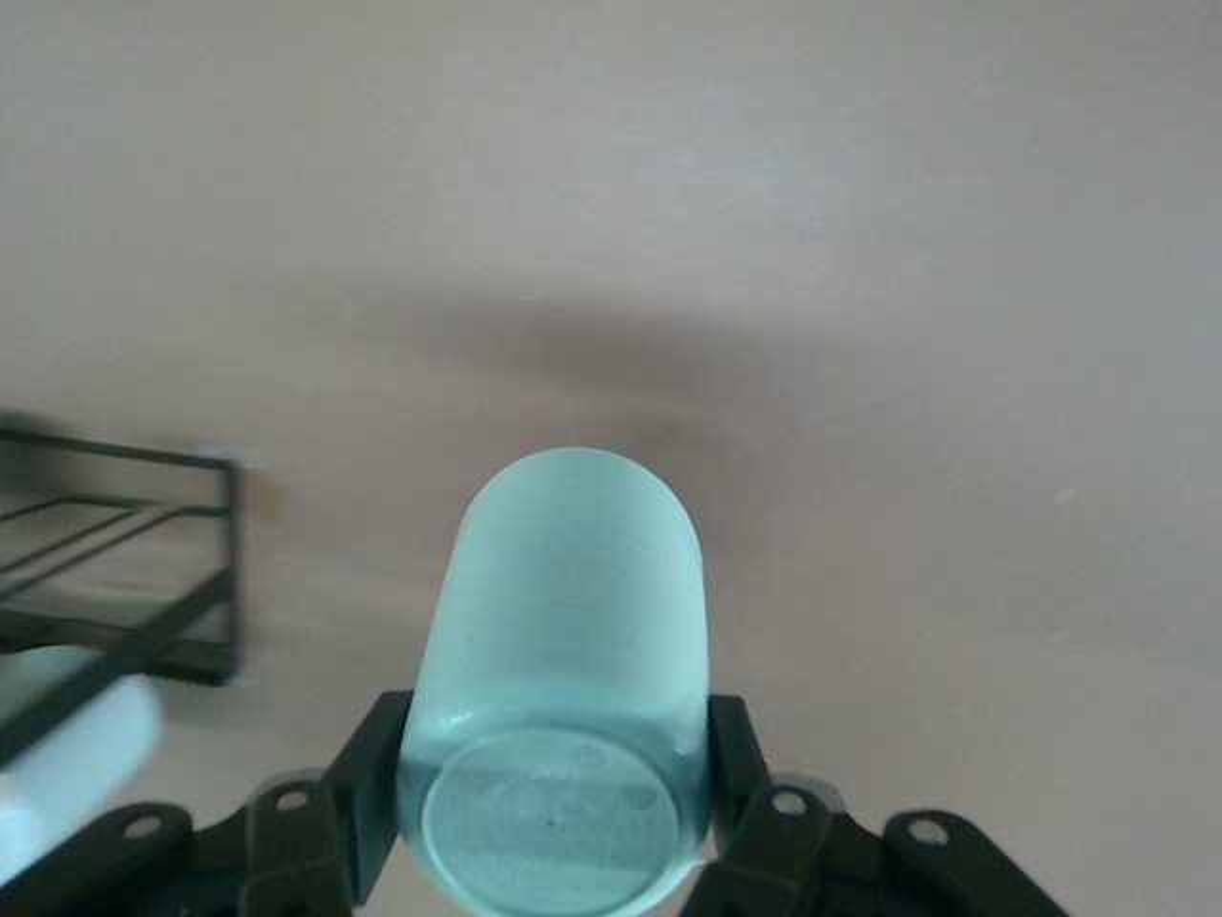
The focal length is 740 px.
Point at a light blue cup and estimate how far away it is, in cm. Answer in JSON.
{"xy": [554, 755], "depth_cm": 12.0}
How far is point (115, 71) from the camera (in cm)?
33.6
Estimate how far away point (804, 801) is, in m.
0.113
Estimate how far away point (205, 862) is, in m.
0.106
